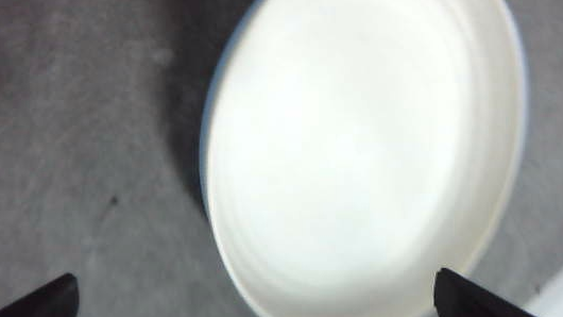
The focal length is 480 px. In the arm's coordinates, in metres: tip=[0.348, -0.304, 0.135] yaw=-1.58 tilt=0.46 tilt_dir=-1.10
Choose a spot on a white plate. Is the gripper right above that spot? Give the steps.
White plate: pixel (362, 133)
Going straight down, the gripper lands at: (163, 199)
Offset right in the picture ≈ 0.109 m
Offset up in the picture ≈ 0.028 m
Picture right, in the arm's axes = (cos(yaw), sin(yaw)) = (cos(-1.58), sin(-1.58)) = (-0.009, -1.000)
Picture up, in the arm's axes = (-sin(yaw), cos(yaw)) = (1.000, -0.009)
Move = offset right * picture right + offset up * picture up = 0.109 * (-0.009, -1.000) + 0.028 * (1.000, -0.009) = (0.027, -0.109) m
Goal = tip + move = (0.348, -0.304) + (0.027, -0.109) = (0.375, -0.413) m
Length of the move = sqrt(0.027^2 + (-0.109)^2) = 0.112 m
Lined up (within 0.02 m)? 0.112 >= 0.02, so no
